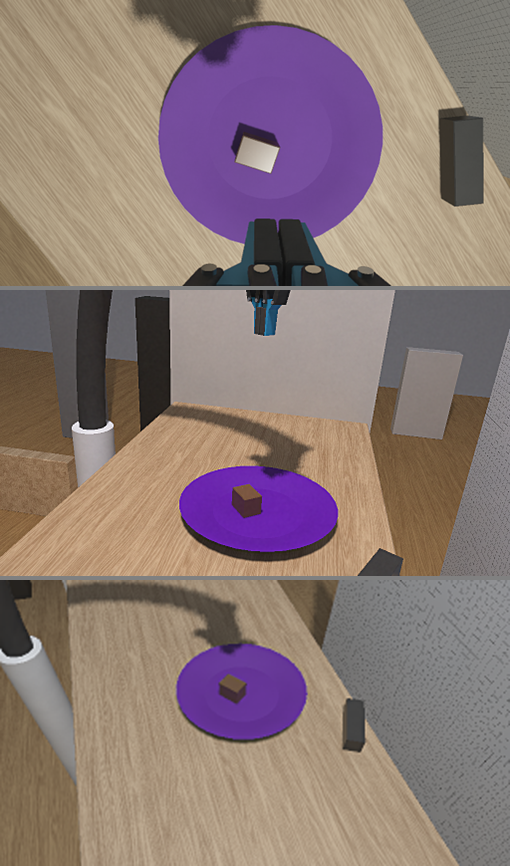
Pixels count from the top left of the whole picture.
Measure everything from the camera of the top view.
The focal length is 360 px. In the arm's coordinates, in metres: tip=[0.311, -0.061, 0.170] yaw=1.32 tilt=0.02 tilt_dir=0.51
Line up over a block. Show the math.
Block: at (257, 153)
Where the gripper would land: (260, 144)
Offset right in the picture ≈ -0.003 m
Offset up in the picture ≈ -0.009 m
Picture right, in the arm's axes = (cos(yaw), sin(yaw)) = (cos(1.32), sin(1.32)) = (0.248, 0.969)
Picture up, in the arm's axes = (-sin(yaw), cos(yaw)) = (-0.969, 0.248)
Move = offset right · picture right + offset up · picture up = -0.003 · (0.248, 0.969) + (-0.009) · (-0.969, 0.248) = (0.008, -0.005) m
New position = tip + move = (0.311, -0.061) + (0.008, -0.005) = (0.319, -0.066) m
Length of the move = √(0.008² + (-0.005)²) = 0.009 m
Lined up before the move (within 0.02 m)? 0.009 < 0.02, so yes
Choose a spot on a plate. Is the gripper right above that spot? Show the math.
Plate: at (282, 108)
Where the gripper would land: (260, 144)
Offset right in the picture ≈ 0.027 m
Offset up in the picture ≈ 0.039 m
Picture right, in the arm's axes = (cos(yaw), sin(yaw)) = (cos(1.32), sin(1.32)) = (0.248, 0.969)
Picture up, in the arm's axes = (-sin(yaw), cos(yaw)) = (-0.969, 0.248)
Move = offset right · picture right + offset up · picture up = 0.027 · (0.248, 0.969) + 0.039 · (-0.969, 0.248) = (-0.031, 0.036) m
New position = tip + move = (0.311, -0.061) + (-0.031, 0.036) = (0.280, -0.025) m
Length of the move = √((-0.031)² + 0.036²) = 0.048 m
Lined up (within 0.02 m)? 0.048 ≥ 0.02, so no
